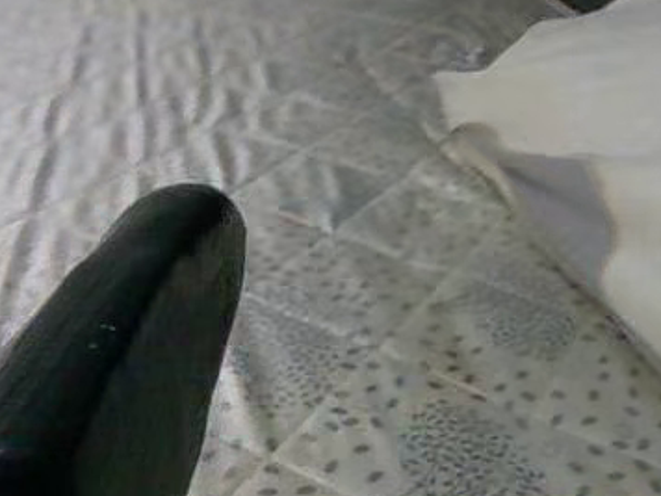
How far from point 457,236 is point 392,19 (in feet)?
1.692

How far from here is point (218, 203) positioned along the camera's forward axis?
9.9 centimetres

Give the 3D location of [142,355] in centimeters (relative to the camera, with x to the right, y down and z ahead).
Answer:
(-1.7, 1.0, 7.4)

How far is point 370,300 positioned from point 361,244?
6.6cm

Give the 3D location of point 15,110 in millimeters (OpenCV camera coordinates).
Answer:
(-302, -135, 768)

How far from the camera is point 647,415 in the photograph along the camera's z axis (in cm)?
41.4

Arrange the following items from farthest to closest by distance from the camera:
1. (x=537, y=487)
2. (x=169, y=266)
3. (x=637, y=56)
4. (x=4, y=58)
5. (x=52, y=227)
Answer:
(x=4, y=58)
(x=52, y=227)
(x=637, y=56)
(x=537, y=487)
(x=169, y=266)

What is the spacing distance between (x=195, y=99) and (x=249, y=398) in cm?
42.9

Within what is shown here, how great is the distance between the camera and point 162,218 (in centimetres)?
9.1

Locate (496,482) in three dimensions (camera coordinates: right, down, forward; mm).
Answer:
(84, 117, 381)

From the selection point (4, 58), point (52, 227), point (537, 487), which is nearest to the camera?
point (537, 487)

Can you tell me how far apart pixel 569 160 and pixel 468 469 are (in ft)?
0.645

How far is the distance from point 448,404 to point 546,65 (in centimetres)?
27.1

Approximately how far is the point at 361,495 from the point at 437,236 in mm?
236

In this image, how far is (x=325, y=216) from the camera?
59.2 cm

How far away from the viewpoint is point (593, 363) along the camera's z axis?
44.9cm

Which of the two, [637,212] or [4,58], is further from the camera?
[4,58]

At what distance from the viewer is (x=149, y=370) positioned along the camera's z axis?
7.5 centimetres

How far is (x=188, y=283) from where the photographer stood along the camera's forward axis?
0.085 metres

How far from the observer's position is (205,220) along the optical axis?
9.4cm

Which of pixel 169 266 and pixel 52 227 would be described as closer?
pixel 169 266

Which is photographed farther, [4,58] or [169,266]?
[4,58]

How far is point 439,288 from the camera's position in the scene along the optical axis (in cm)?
51.3
